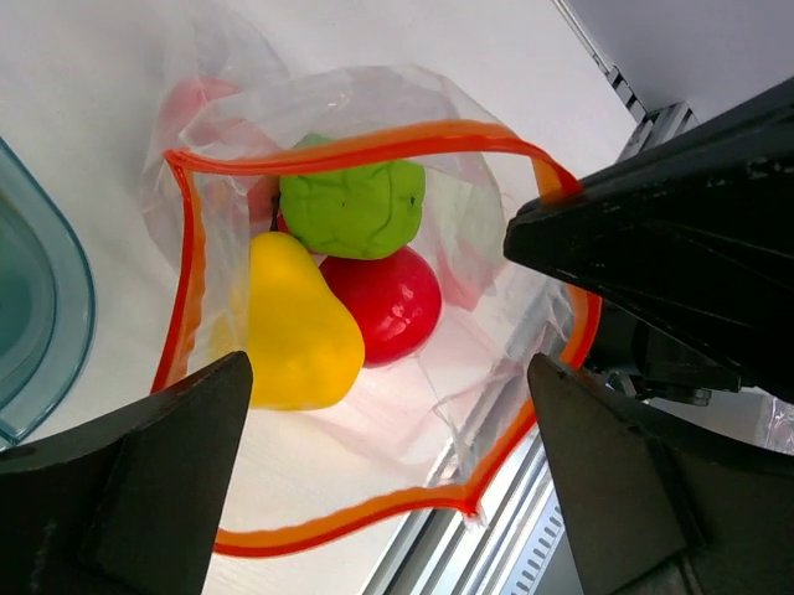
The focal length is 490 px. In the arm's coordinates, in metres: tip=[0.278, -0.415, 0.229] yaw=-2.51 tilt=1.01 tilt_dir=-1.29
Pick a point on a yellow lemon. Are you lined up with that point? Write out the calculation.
Yellow lemon: pixel (299, 327)
Where the gripper would land if lowered straight down: (309, 351)
Gap right in the picture ≈ -0.005 m
Gap up in the picture ≈ 0.011 m
Picture right, in the arm's axes = (cos(yaw), sin(yaw)) = (cos(-2.51), sin(-2.51)) = (-0.807, -0.590)
Picture up, in the arm's axes = (-sin(yaw), cos(yaw)) = (0.590, -0.807)
Move = gap right × picture right + gap up × picture up = -0.005 × (-0.807, -0.590) + 0.011 × (0.590, -0.807) = (0.011, -0.006) m
New position = tip + move = (0.278, -0.415) + (0.011, -0.006) = (0.289, -0.421) m
Length of the move = √(0.011² + (-0.006)²) = 0.013 m
Lined up (within 0.02 m)? 0.013 < 0.02, so yes
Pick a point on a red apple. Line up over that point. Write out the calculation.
Red apple: pixel (386, 301)
Where the gripper would land if lowered straight down: (309, 351)
Gap right in the picture ≈ 0.051 m
Gap up in the picture ≈ 0.026 m
Picture right, in the arm's axes = (cos(yaw), sin(yaw)) = (cos(-2.51), sin(-2.51)) = (-0.807, -0.590)
Picture up, in the arm's axes = (-sin(yaw), cos(yaw)) = (0.590, -0.807)
Move = gap right × picture right + gap up × picture up = 0.051 × (-0.807, -0.590) + 0.026 × (0.590, -0.807) = (-0.026, -0.051) m
New position = tip + move = (0.278, -0.415) + (-0.026, -0.051) = (0.252, -0.466) m
Length of the move = √((-0.026)² + (-0.051)²) = 0.057 m
Already lined up (within 0.02 m)? 0.057 ≥ 0.02, so no
